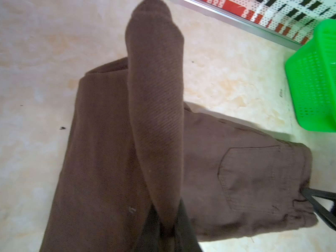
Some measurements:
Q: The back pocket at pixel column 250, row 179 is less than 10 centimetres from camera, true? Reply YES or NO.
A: NO
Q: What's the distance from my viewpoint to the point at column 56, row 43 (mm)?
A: 242 millimetres
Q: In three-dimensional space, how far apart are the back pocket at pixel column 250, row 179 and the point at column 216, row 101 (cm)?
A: 16.6 centimetres
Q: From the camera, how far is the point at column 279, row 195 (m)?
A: 0.295 metres
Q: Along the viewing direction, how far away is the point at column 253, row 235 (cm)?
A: 26.7 centimetres
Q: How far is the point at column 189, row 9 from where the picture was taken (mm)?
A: 342 millimetres
